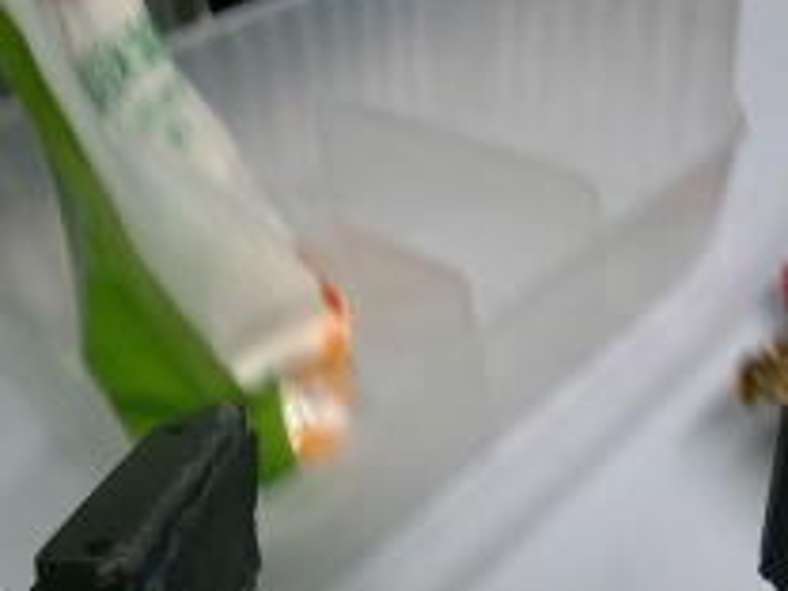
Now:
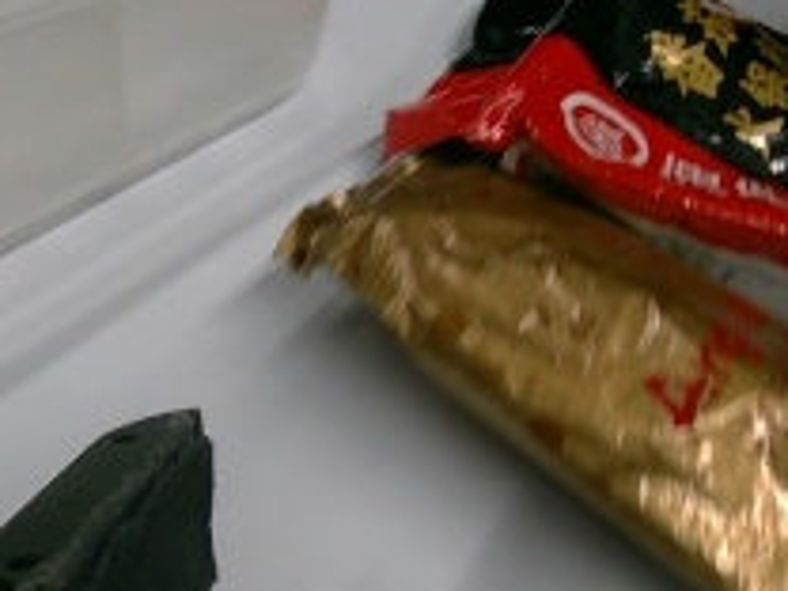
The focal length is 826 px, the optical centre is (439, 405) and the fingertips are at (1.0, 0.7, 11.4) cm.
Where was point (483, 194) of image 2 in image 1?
out of view
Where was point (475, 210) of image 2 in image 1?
out of view
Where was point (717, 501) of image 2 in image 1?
out of view
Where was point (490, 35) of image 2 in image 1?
out of view
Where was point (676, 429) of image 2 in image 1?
out of view
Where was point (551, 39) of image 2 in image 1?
out of view
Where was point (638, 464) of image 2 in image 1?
out of view
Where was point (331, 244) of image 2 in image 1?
[774, 383]
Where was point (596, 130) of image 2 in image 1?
out of view
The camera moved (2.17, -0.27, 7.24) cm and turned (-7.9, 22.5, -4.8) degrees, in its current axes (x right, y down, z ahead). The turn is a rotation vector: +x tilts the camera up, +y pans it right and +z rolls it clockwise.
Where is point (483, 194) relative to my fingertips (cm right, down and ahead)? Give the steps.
Match in image 1: out of view, so can't triangulate
Depth ≈ 18.6 cm
Right of the camera = (x - centre x) × depth / focal length = (483 - 439) × 18.6 / 826 = 1.0 cm
Down from the camera = (y - centre y) × depth / focal length = (194 - 405) × 18.6 / 826 = -4.8 cm
From the fingertips = (right, down, depth) - fingertips = (1.0, -4.8, 18.6) - (1.0, 0.7, 11.4) = (0.0, -5.5, 7.2) cm
Would the fingertips close on that exact spot? no
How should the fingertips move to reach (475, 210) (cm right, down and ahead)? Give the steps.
Match in image 1: out of view, so can't triangulate
Depth ≈ 17.8 cm
Right of the camera = (x - centre x) × depth / focal length = (475 - 439) × 17.8 / 826 = 0.8 cm
Down from the camera = (y - centre y) × depth / focal length = (210 - 405) × 17.8 / 826 = -4.2 cm
From the fingertips = (right, down, depth) - fingertips = (0.8, -4.2, 17.8) - (1.0, 0.7, 11.4) = (-0.2, -4.9, 6.4) cm
Would the fingertips close on that exact spot? no
